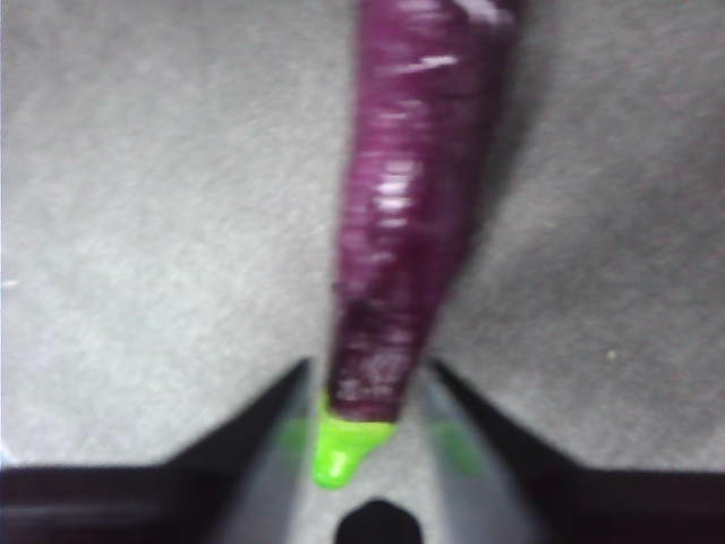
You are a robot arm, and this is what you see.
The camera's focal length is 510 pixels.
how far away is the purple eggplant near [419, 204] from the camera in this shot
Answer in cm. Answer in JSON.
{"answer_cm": 11.5}
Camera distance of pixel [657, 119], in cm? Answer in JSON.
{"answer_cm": 13.9}
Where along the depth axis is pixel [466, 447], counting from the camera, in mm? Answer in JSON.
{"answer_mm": 96}
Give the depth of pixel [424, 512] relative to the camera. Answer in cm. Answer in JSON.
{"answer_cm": 15.4}
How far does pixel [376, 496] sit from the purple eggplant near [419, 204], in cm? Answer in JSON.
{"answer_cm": 9.3}
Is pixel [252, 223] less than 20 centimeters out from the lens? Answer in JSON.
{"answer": true}
